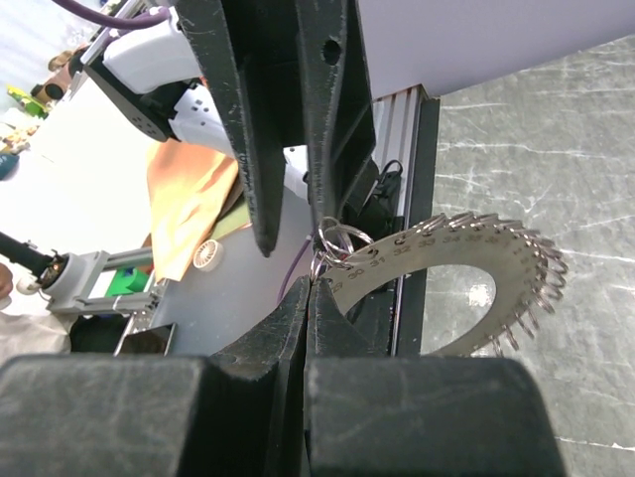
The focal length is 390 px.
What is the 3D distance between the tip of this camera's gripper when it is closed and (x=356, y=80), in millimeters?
103

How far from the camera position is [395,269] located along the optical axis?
0.16 metres

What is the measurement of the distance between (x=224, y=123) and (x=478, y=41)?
57.0 cm

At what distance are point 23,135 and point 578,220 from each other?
2.58 meters

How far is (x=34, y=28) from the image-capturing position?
7.772 feet

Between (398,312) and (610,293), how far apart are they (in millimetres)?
219

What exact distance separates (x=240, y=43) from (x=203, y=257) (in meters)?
0.61

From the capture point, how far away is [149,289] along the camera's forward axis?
804 mm

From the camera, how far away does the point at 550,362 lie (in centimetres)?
36.6

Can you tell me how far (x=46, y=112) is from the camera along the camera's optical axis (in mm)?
2215

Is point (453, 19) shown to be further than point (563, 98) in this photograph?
Yes

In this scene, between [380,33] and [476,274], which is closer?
[476,274]

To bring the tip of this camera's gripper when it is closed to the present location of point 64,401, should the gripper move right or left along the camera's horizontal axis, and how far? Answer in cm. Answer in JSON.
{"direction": "left", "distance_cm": 1.6}

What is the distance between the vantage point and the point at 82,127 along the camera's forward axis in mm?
1694

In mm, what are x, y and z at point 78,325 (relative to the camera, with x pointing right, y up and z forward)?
(-601, -217, 944)

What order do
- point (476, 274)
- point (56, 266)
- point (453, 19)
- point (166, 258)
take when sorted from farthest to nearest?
point (56, 266) > point (166, 258) > point (453, 19) > point (476, 274)

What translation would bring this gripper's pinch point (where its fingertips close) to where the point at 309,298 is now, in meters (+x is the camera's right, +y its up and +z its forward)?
(0.001, 0.000, -0.031)

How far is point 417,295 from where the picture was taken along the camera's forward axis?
0.48m

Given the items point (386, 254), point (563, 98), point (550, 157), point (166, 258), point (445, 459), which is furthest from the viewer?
point (166, 258)

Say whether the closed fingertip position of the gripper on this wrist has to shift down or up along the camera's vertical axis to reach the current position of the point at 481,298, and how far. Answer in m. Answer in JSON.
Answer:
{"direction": "down", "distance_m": 0.051}

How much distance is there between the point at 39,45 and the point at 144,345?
2604 mm

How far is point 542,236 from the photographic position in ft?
1.43

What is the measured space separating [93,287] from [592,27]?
108.6 centimetres

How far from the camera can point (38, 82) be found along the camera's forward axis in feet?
7.78

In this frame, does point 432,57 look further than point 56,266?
No

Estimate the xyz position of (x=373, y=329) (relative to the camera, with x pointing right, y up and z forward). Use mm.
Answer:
(60, -115, 484)

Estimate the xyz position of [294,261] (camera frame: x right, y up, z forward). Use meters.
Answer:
(-0.048, -0.040, 0.618)
